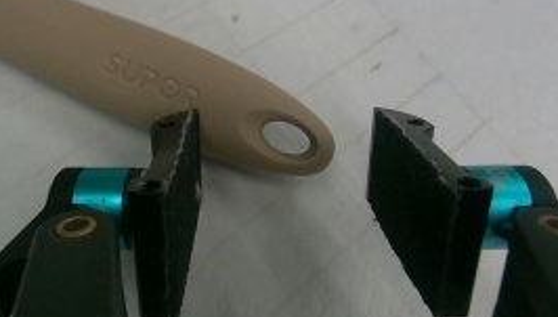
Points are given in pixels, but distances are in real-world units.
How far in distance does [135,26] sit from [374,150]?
5.7 centimetres

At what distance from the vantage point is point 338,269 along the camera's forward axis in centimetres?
11.4

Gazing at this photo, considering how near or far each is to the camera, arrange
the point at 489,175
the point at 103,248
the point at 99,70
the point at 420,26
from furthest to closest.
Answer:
1. the point at 420,26
2. the point at 99,70
3. the point at 489,175
4. the point at 103,248

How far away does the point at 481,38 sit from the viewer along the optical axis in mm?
152

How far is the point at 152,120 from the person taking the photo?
0.09 m

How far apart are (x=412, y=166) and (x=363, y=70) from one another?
60 mm

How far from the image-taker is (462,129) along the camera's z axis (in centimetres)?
13.7

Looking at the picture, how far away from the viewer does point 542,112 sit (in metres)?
0.15

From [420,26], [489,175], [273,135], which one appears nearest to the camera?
[489,175]

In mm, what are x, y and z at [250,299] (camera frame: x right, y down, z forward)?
(-7, 32, 106)

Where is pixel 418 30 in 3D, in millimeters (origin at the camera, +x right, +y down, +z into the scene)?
(44, -41, 147)

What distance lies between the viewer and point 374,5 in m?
0.15

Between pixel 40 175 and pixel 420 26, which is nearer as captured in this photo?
pixel 40 175

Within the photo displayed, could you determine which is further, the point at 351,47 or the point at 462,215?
the point at 351,47

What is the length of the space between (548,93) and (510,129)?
2.2 cm

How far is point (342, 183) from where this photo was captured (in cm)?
12.2

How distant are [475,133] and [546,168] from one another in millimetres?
23

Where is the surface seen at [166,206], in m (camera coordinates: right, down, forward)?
(-0.017, 0.007, 0.066)

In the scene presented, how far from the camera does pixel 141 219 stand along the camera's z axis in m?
0.07

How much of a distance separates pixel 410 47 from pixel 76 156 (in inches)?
4.03

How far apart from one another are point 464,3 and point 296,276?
0.11 metres

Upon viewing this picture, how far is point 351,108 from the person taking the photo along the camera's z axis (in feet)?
0.43

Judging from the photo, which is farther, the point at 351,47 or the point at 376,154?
the point at 351,47
